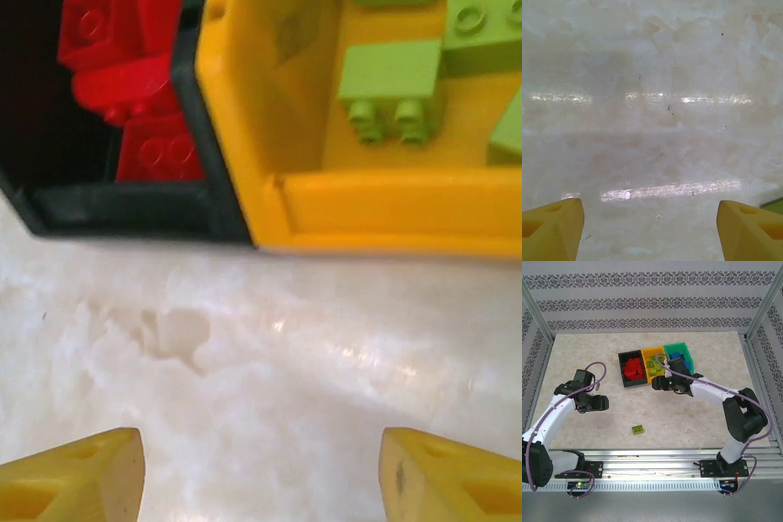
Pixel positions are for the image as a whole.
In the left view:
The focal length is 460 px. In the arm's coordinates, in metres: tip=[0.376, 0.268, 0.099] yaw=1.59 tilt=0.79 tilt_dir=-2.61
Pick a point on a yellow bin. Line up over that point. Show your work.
Yellow bin: pixel (434, 207)
Going straight down, the gripper lands at: (367, 418)
Gap right in the image ≈ 0.033 m
Gap up in the image ≈ 0.062 m
Image right, in the arm's axes = (cos(yaw), sin(yaw)) = (cos(1.59), sin(1.59)) = (-0.019, 1.000)
Image up, in the arm's axes = (-sin(yaw), cos(yaw)) = (-1.000, -0.019)
Move = gap right * image right + gap up * image up = 0.033 * (-0.019, 1.000) + 0.062 * (-1.000, -0.019) = (-0.063, 0.032) m
Target = tip + move = (0.376, 0.268) + (-0.063, 0.032) = (0.313, 0.300) m
Distance to move = sqrt((-0.063)^2 + 0.032^2) = 0.071 m
Lined up to begin with (within 0.02 m)? 0.071 >= 0.02, so no
